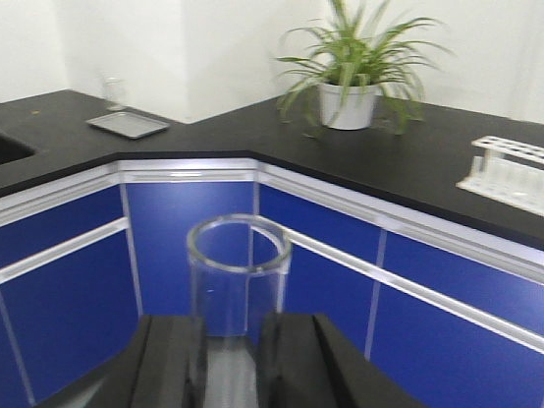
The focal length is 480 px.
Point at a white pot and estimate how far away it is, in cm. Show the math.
Location: (354, 117)
Edges: (321, 106), (373, 108)
Apparent span = sqrt((373 - 321)^2 + (108 - 106)^2) = 52 px
Real span ≈ 14.7 cm
Distance from the camera = focal length * real span / apparent span = 480 * 14.7 / 52 = 135.7 cm
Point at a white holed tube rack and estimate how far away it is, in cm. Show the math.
Location: (508, 176)
Edges: (500, 200), (519, 143)
Apparent span = sqrt((519 - 500)^2 + (200 - 143)^2) = 60 px
Real span ≈ 12.4 cm
Distance from the camera = focal length * real span / apparent span = 480 * 12.4 / 60 = 99.2 cm
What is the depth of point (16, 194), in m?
1.135
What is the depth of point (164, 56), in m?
1.443
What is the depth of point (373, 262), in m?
1.172
